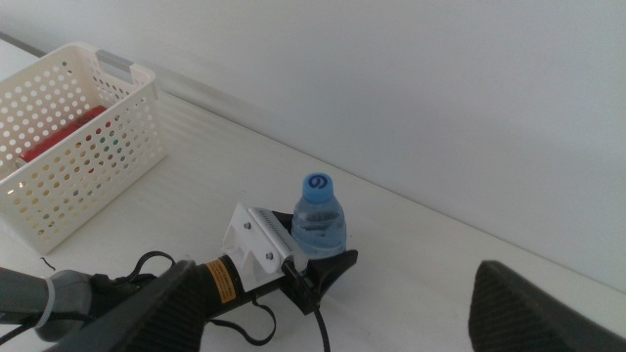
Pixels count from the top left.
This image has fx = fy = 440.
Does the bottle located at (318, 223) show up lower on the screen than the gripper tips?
No.
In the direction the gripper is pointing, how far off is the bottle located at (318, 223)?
Estimated 30.7 centimeters.
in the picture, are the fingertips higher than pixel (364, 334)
Yes.
